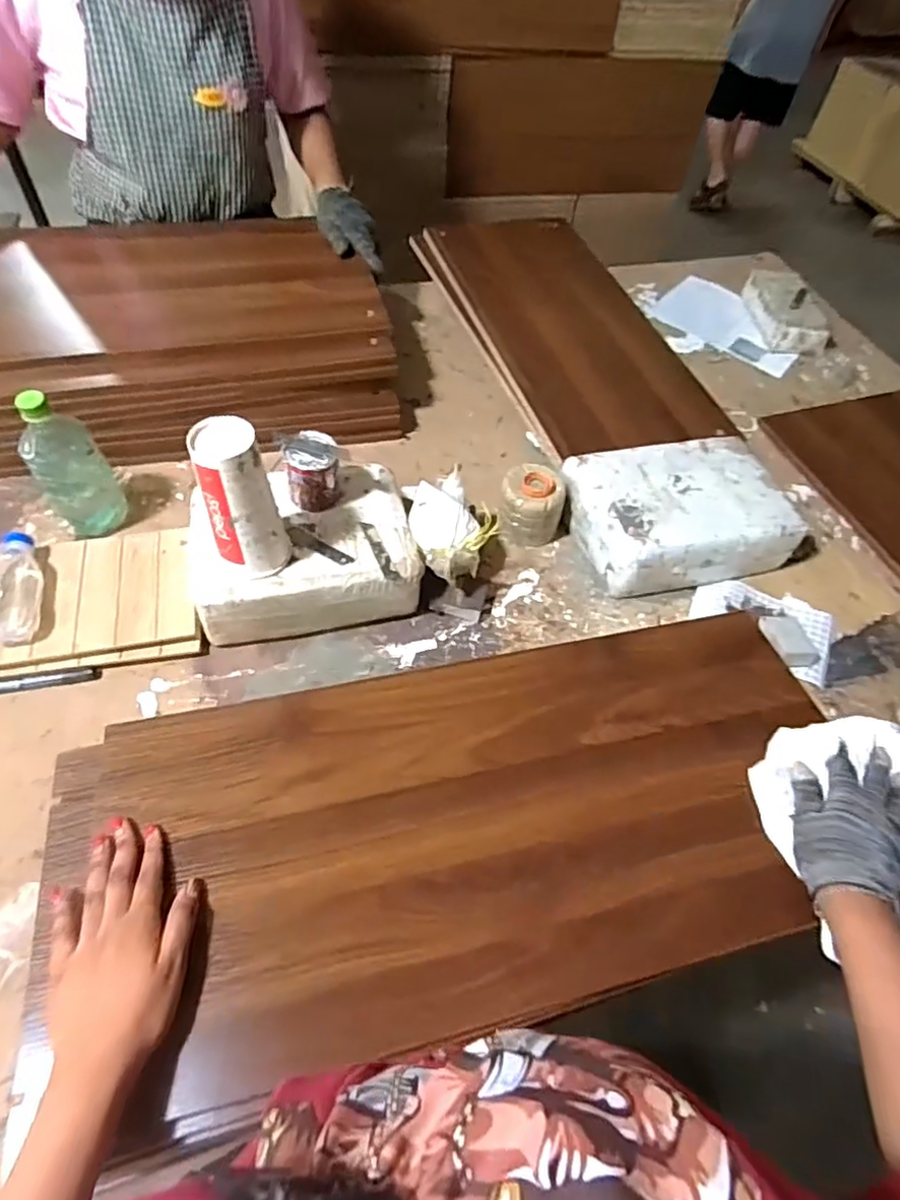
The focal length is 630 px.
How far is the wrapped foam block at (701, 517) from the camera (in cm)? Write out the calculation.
Edge pixels: (572, 536), (793, 505)
True size ≈ 32.2 cm
Size in the image = √((793 - 572)² + (536 - 505)²) = 223 px
Depth = focal length · true size / size in the image = 630 · 32.2 / 223 = 91.0 cm
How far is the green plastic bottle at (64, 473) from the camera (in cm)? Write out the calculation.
Edge pixels: (21, 391), (111, 534)
True size ≈ 21.6 cm
Size in the image = √((111 - 21)² + (534 - 391)²) = 169 px
Depth = focal length · true size / size in the image = 630 · 21.6 / 169 = 80.5 cm
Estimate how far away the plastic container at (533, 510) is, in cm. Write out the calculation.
Edge pixels: (533, 463), (533, 546)
True size ≈ 11.8 cm
Size in the image = 546 - 463 = 83 px
Depth = focal length · true size / size in the image = 630 · 11.8 / 83 = 89.6 cm
